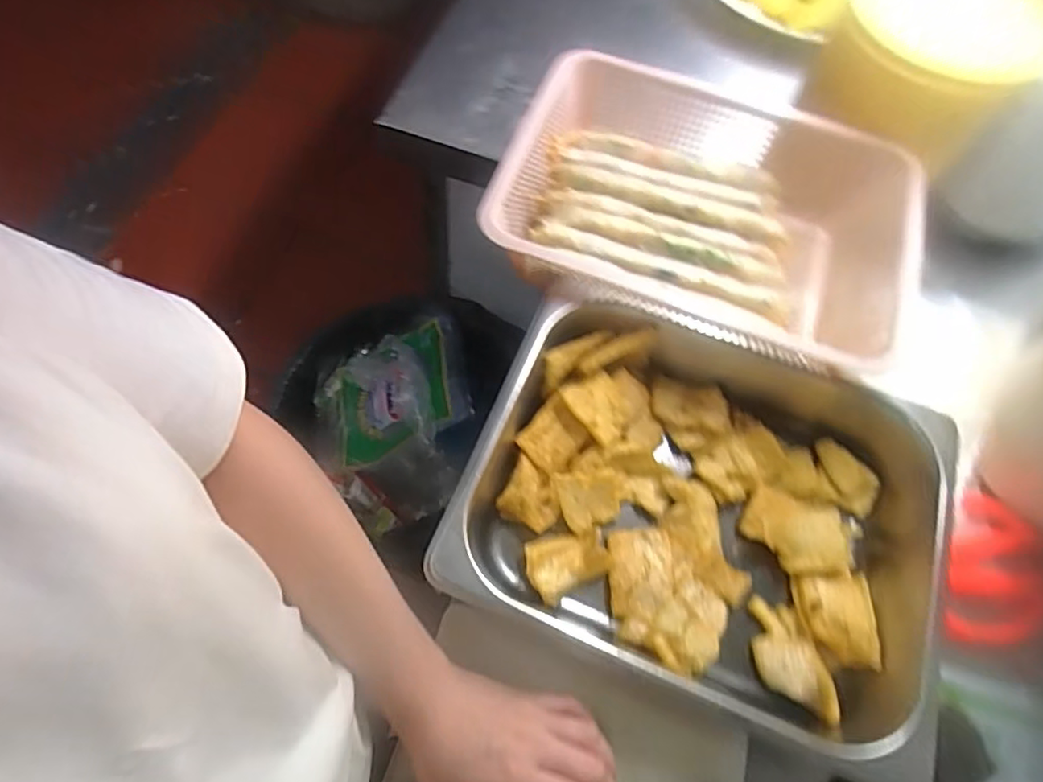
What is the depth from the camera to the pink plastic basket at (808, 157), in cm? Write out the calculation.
Edge pixels: (511, 137), (921, 275)
Physical size across the view ≈ 39.1 cm
Size in the image = √((921 - 511)² + (275 - 137)²) = 433 px
Focal length ≈ 610 px
Distance from the camera = focal length · physical size / size in the image = 610 · 39.1 / 433 = 55.1 cm
